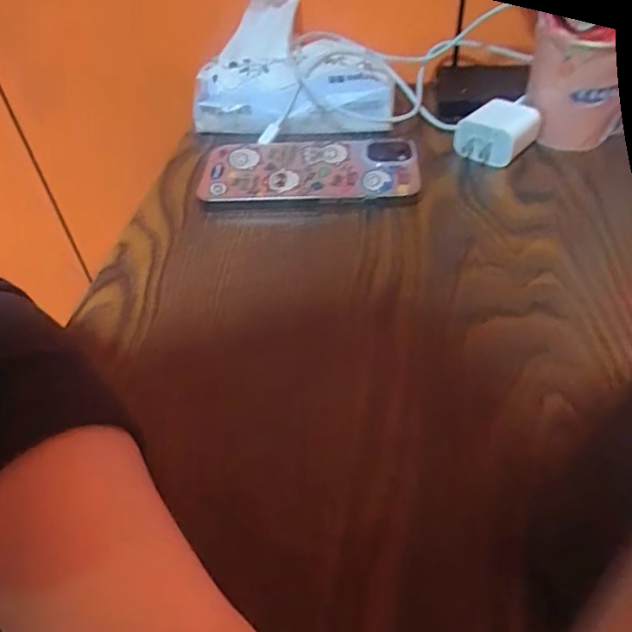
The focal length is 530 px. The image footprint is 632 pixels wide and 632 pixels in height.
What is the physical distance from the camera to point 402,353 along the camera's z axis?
0.254 m

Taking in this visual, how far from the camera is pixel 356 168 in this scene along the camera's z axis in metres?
0.342

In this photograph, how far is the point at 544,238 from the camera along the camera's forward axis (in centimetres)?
30.2

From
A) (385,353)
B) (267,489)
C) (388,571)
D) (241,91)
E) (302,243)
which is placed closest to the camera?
(388,571)

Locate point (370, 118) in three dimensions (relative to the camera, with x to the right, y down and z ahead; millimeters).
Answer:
(39, -139, 376)

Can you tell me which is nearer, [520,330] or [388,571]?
[388,571]

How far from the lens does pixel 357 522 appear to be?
19.9cm

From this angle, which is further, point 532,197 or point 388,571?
point 532,197

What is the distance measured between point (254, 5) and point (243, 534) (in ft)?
1.121

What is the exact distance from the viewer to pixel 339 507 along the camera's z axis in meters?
0.204

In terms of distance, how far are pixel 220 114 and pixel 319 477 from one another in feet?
0.899

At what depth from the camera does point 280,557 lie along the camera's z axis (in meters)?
0.191

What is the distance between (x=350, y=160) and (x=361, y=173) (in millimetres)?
16

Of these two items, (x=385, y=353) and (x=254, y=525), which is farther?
(x=385, y=353)

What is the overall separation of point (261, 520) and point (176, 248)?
18.1 centimetres

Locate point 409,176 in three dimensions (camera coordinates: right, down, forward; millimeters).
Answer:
(59, -87, 335)

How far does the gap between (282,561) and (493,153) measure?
0.278 m

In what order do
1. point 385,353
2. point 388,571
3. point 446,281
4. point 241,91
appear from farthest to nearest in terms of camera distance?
1. point 241,91
2. point 446,281
3. point 385,353
4. point 388,571

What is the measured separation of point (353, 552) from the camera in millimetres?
192

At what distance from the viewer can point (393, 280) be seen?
0.941 ft

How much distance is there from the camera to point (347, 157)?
1.152 ft

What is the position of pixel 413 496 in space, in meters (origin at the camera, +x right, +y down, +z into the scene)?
(0.038, 0.070, 0.207)
